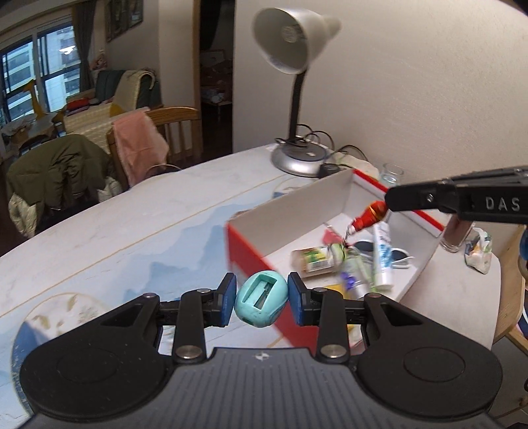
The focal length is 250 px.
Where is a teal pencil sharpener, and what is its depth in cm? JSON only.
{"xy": [263, 297], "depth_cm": 13.7}
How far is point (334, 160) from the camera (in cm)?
65.7
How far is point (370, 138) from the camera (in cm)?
69.7
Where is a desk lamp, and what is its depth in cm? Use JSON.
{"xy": [290, 38], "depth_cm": 36.8}
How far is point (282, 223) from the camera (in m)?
0.386
